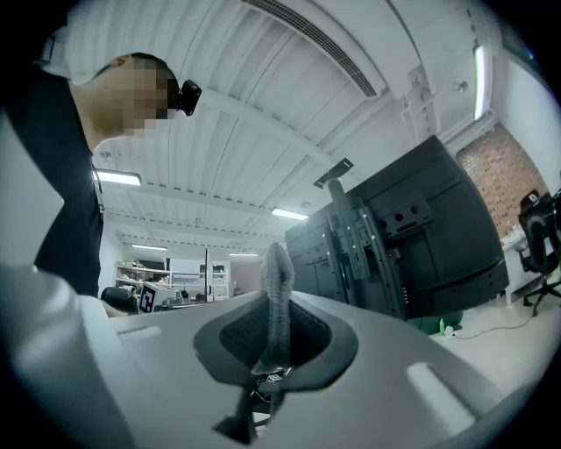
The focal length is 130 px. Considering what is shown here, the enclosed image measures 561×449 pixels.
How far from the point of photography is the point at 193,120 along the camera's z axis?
1.117 metres

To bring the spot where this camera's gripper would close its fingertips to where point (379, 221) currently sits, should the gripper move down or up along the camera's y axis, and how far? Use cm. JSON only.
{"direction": "up", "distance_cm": 6.1}

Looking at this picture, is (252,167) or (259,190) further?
(259,190)

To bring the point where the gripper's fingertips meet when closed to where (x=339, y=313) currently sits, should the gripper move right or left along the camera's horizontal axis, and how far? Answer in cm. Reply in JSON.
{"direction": "right", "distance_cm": 4.1}

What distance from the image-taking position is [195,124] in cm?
116.9

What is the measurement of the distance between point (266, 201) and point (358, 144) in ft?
6.446

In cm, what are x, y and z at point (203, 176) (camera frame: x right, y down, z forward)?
(-124.0, -74.9, 189.0)

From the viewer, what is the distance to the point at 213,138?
138.2 centimetres

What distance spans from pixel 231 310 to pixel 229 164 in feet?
6.849

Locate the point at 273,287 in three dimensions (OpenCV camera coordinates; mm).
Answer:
(-5, 47, 92)

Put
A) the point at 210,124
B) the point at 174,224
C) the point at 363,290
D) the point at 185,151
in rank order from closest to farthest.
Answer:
1. the point at 363,290
2. the point at 210,124
3. the point at 185,151
4. the point at 174,224

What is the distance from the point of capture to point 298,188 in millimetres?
2506

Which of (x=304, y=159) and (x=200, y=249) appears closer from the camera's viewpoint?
(x=304, y=159)

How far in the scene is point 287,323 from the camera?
82 mm

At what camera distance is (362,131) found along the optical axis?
1461 mm

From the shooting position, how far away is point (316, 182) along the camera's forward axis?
820 mm

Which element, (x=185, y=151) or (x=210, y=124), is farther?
(x=185, y=151)

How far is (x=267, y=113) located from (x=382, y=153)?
192.6 centimetres

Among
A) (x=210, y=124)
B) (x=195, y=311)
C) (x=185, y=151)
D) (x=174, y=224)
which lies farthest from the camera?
(x=174, y=224)

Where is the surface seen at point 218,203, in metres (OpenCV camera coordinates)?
(-1.201, -0.391, 2.400)

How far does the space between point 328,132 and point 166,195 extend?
2.753m

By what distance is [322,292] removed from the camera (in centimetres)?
73.7

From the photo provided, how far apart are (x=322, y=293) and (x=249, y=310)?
80.7 cm

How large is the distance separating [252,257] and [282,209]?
11.910ft

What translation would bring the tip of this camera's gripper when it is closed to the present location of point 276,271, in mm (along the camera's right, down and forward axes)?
(4, -16, -10)

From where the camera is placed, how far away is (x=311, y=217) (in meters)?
0.943

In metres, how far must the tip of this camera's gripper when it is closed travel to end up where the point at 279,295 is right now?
0.017
